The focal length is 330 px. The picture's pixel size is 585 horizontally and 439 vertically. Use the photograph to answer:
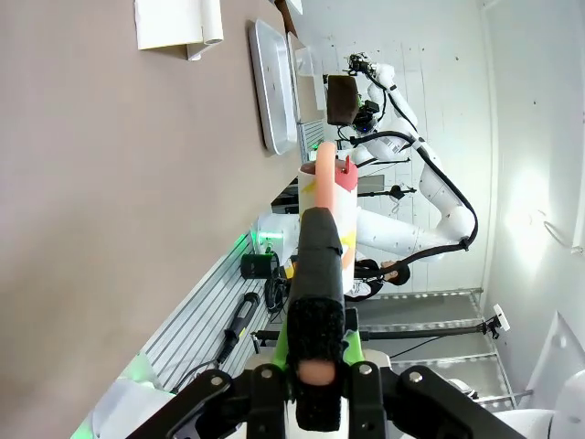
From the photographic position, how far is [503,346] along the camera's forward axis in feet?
10.68

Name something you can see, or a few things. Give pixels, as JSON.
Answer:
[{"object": "white bottle", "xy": [346, 215]}]

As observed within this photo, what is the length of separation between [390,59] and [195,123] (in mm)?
3680

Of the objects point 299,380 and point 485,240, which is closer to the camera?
point 299,380

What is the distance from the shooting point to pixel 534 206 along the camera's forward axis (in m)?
2.62

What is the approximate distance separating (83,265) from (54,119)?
0.456 ft

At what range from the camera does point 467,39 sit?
10.187 ft

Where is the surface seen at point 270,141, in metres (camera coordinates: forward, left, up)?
(0.797, 0.055, 0.205)

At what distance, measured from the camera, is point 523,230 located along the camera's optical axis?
2905mm

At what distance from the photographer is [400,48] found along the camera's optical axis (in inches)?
132.13

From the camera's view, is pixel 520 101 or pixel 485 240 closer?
pixel 520 101

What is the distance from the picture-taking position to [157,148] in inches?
15.41

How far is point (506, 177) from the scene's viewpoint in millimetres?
3232

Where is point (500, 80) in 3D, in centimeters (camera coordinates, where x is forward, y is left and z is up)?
(299.1, -236.2, 163.0)

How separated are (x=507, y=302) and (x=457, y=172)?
1.69 metres

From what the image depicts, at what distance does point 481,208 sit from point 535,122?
5.003 ft

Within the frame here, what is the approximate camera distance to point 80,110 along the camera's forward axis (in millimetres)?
262

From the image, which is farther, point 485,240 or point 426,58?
point 485,240
